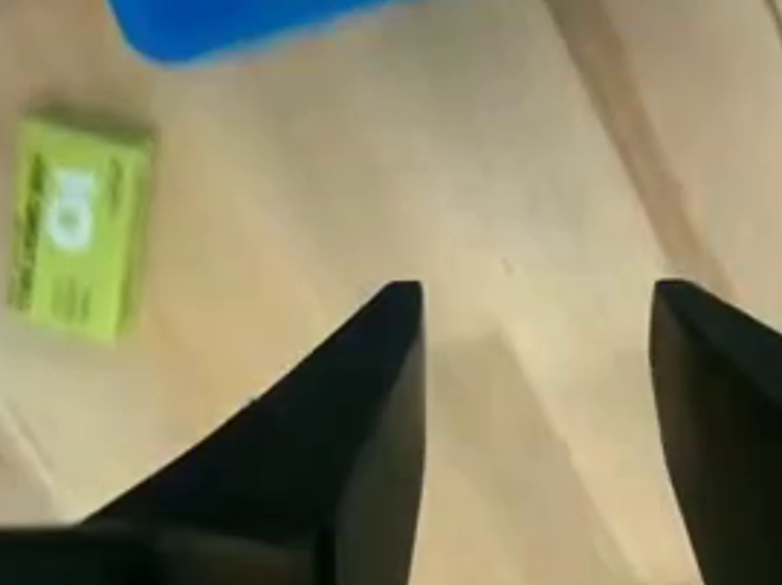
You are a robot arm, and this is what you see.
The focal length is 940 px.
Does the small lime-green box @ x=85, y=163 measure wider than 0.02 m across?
Yes

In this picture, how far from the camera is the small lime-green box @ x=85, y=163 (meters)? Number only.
0.228

